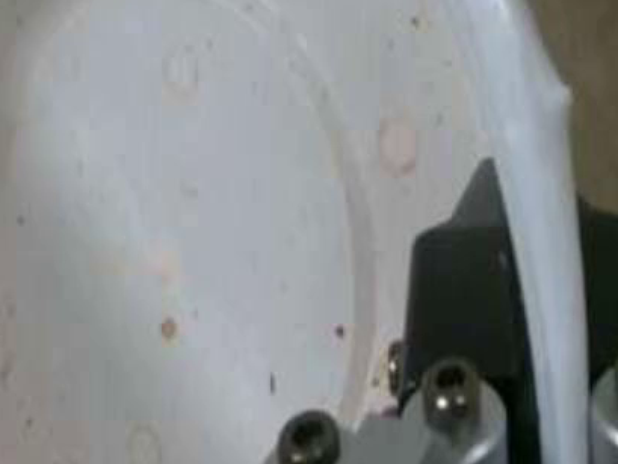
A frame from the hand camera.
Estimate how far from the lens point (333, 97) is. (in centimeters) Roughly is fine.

19

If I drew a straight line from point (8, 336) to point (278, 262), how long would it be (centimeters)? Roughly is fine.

8

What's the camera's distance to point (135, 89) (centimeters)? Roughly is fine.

21

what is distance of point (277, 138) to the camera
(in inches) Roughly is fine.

8

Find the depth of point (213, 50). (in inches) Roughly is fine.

8

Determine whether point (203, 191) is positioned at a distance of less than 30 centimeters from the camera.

Yes.

